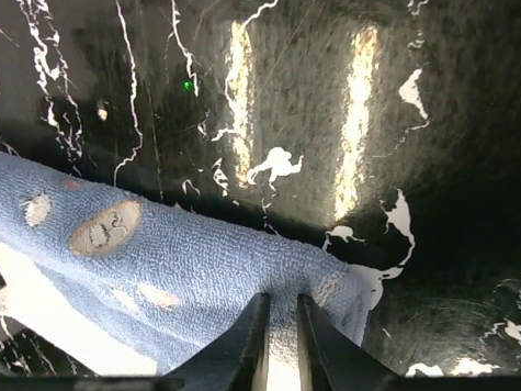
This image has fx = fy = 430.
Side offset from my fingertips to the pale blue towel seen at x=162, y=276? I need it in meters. Left: 0.044 m
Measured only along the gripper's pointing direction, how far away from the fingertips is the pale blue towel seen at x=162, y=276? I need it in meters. Approximately 0.014 m
